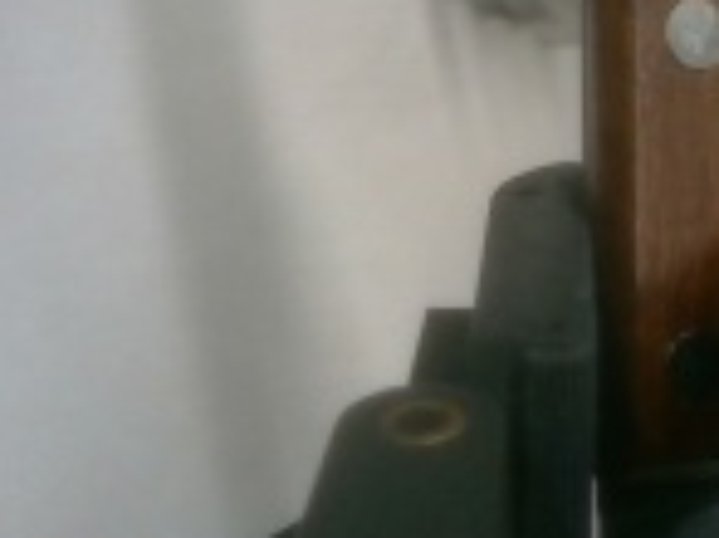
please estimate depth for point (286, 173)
Point (286, 173) sits about 17.6 cm away.
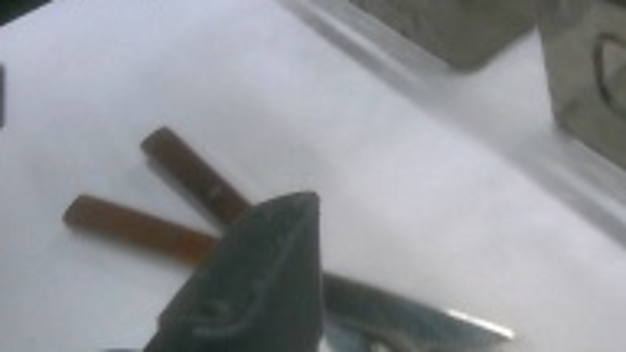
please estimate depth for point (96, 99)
Point (96, 99) sits about 39.5 cm away.
